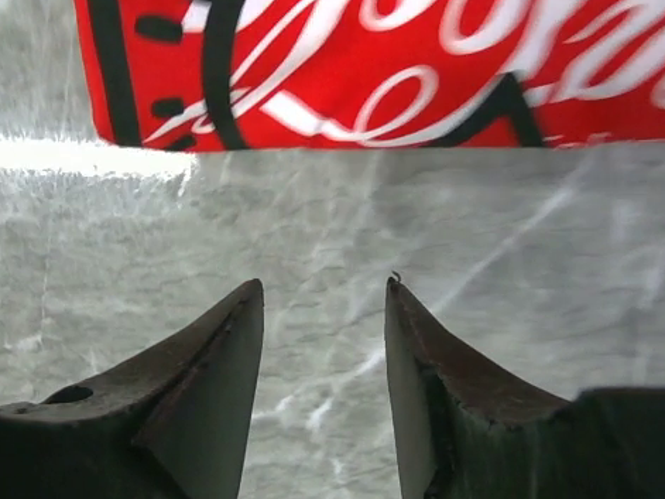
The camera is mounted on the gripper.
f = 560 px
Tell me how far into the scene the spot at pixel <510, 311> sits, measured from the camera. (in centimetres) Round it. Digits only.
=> 21
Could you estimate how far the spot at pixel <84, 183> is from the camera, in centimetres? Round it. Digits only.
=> 19
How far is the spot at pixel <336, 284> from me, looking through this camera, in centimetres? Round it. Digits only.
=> 21
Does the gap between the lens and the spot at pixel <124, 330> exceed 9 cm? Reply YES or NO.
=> YES
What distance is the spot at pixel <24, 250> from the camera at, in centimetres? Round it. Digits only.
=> 20
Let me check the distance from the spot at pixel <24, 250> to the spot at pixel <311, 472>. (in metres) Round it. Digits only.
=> 0.16
